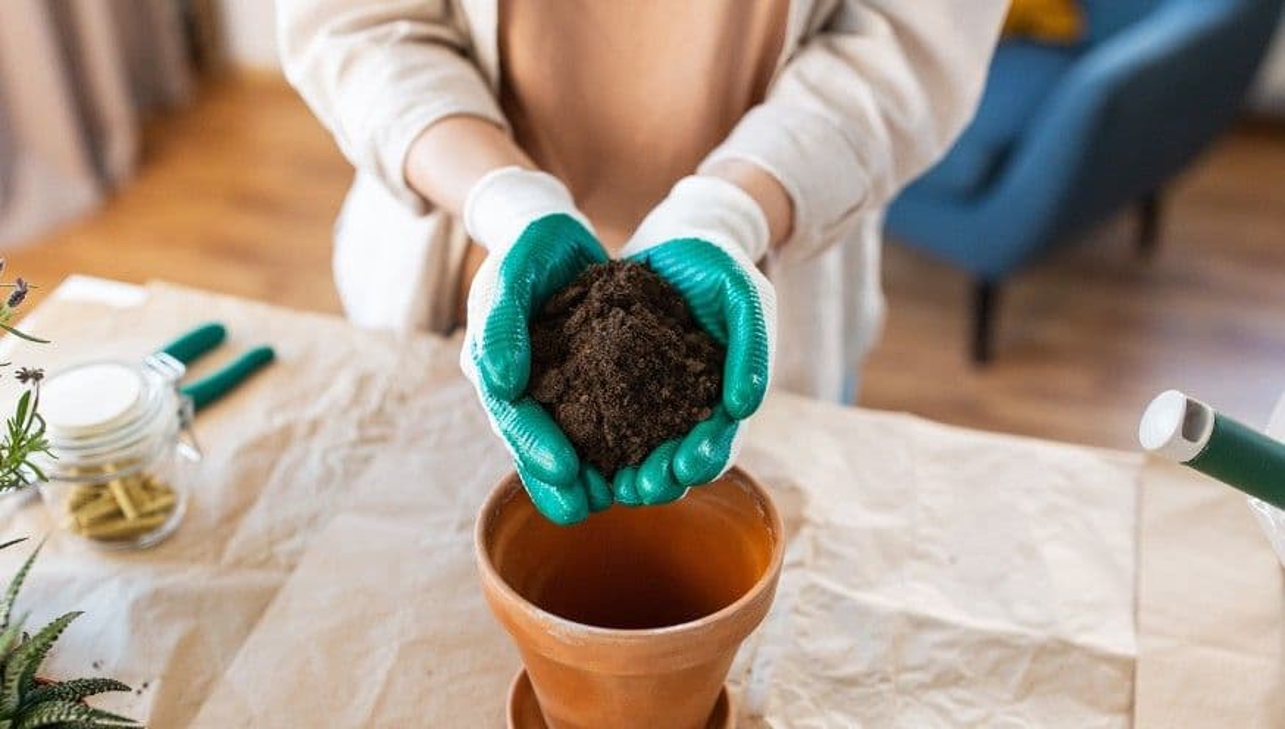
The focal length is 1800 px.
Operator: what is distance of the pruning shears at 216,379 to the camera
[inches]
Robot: 45.6 in
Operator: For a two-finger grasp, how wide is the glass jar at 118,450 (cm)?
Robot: 9.3 cm
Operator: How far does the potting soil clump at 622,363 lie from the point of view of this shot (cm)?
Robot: 92.3 cm
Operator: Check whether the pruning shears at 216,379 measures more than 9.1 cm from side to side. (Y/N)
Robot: N
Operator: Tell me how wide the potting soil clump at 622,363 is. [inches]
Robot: 3.9 in
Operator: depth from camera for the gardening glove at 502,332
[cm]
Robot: 93.5 cm
